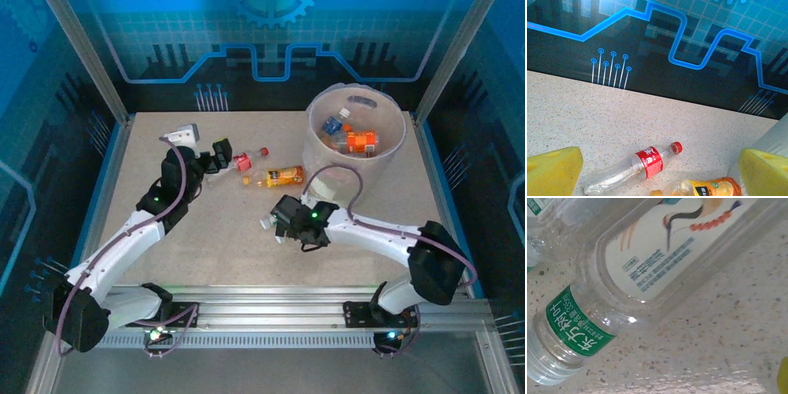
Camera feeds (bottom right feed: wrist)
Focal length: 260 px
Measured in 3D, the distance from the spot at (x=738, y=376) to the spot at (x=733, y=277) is 6.6 cm.
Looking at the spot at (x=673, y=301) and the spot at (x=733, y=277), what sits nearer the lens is the spot at (x=673, y=301).
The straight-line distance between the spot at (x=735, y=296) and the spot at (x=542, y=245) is 12.1 cm.
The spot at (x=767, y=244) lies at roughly 16.5 cm from the camera.
